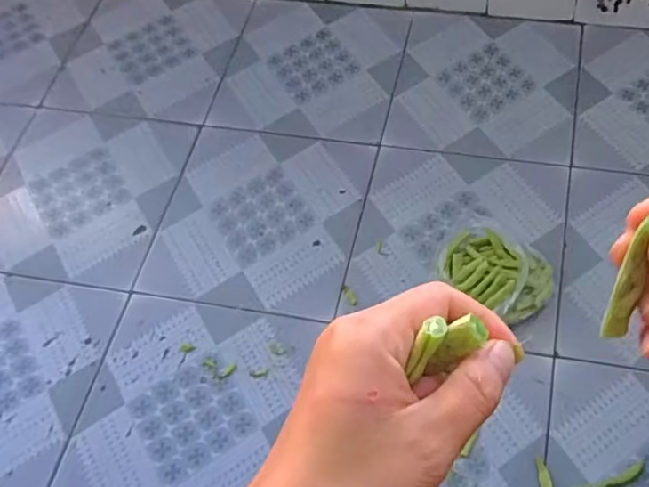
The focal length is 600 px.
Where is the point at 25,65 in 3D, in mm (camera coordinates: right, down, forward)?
(-509, -314, 1163)

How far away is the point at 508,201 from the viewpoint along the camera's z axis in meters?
0.845

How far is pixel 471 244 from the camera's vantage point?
805 mm

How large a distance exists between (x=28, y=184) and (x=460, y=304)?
37.49 inches

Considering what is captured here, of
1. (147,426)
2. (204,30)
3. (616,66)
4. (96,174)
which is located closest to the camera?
(147,426)

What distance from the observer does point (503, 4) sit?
98.9cm

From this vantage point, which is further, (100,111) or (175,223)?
(100,111)

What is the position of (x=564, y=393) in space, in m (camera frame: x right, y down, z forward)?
(0.306, 0.190, 0.715)

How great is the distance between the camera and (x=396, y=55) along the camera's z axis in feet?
3.324

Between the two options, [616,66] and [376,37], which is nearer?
[616,66]

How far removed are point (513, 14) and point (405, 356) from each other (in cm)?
94.0

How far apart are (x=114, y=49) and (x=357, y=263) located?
2.045ft

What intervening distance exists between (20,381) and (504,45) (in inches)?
34.70

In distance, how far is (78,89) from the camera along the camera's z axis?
1.112 m

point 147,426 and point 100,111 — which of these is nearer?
point 147,426

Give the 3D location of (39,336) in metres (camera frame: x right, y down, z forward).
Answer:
(-0.379, 0.127, 0.907)

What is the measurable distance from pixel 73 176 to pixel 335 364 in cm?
90.8

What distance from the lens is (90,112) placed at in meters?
1.075

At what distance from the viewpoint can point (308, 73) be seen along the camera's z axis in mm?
1033

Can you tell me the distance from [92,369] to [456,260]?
51.3 centimetres

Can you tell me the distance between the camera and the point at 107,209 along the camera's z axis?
3.233ft

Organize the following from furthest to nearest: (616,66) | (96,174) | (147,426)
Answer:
(96,174)
(616,66)
(147,426)

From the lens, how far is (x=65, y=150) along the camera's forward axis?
1040 millimetres
